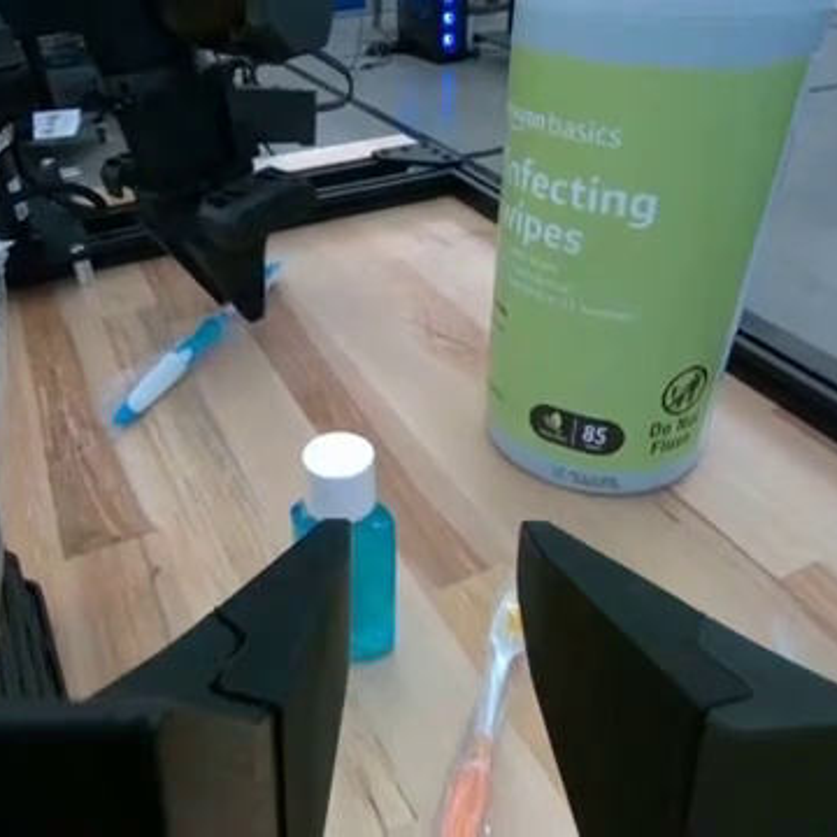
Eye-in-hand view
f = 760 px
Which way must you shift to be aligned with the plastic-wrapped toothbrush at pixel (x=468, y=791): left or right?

right

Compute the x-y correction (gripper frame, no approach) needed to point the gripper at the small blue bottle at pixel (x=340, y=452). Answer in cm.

left 1.7cm, down 3.6cm

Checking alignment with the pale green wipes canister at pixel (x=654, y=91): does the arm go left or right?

right

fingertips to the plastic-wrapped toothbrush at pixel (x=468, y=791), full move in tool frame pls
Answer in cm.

right 2.3cm, down 13.7cm, forward 8.5cm

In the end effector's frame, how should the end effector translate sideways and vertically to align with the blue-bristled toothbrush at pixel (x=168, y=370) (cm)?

left 12.1cm, down 6.8cm

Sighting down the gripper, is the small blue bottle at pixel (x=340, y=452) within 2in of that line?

yep

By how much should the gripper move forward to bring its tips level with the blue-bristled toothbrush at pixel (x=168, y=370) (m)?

0.314m

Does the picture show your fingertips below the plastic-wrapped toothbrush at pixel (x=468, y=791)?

nope

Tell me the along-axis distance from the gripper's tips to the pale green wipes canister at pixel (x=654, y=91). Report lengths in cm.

16.9cm

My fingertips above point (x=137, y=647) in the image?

yep

